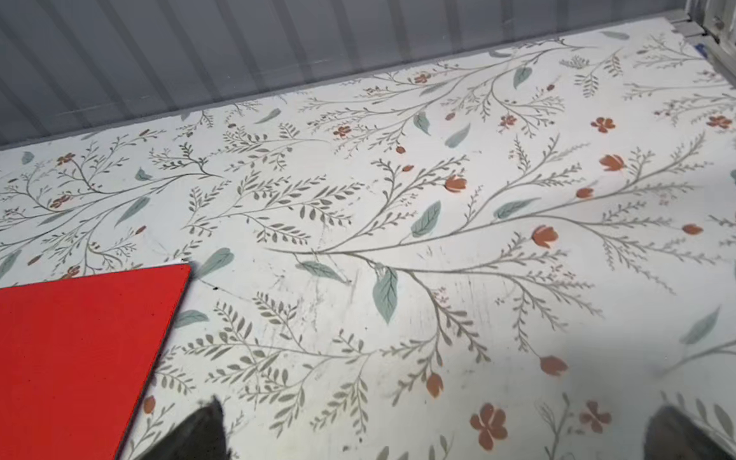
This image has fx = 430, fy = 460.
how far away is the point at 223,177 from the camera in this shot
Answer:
About 38.4 centimetres
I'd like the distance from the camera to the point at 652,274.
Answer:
About 20.6 centimetres
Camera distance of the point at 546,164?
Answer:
About 27.8 centimetres
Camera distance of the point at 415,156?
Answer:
About 32.6 centimetres
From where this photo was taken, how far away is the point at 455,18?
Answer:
About 41.9 centimetres
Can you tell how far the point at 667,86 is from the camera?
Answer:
About 28.8 centimetres
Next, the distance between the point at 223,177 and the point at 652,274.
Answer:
About 32.8 centimetres
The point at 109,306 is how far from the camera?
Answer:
About 31.8 centimetres
